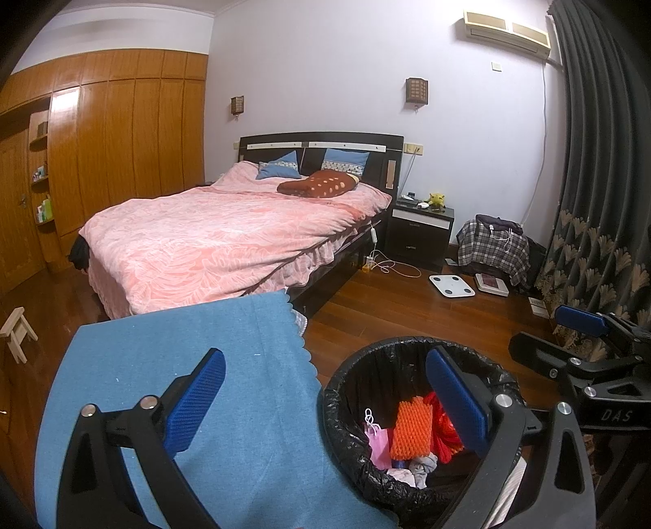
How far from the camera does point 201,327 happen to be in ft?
1.562

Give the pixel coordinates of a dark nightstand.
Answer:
(418, 232)

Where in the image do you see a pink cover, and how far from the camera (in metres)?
[227, 236], 0.880 metres

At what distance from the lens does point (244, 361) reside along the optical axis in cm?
40.8

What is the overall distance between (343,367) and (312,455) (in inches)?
6.14

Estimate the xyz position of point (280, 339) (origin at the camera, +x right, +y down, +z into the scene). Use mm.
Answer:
(-86, 119, 466)

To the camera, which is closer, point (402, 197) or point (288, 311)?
point (288, 311)

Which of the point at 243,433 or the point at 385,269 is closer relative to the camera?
the point at 243,433

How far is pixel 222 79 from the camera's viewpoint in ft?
7.662

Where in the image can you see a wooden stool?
[16, 329]

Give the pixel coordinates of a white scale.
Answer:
[451, 285]

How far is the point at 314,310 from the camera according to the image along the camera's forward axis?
130.9cm

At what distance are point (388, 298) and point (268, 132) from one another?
2.220 m

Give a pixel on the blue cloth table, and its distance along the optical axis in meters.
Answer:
[183, 366], 0.379 meters

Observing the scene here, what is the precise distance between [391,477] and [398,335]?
1.044 metres

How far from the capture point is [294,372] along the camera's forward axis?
1.302 feet

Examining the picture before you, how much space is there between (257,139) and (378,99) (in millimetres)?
1422

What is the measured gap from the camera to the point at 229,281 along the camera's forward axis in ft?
2.485

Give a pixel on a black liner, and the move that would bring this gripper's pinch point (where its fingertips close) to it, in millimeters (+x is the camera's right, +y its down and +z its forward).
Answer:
(345, 378), offset (32, 123, 235)

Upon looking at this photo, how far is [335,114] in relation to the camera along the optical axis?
6.576 ft

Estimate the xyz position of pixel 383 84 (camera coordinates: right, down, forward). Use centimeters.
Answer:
(51.1, -170.3, 168.0)

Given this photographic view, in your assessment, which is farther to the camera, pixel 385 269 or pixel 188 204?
pixel 385 269

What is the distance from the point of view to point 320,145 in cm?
215.3
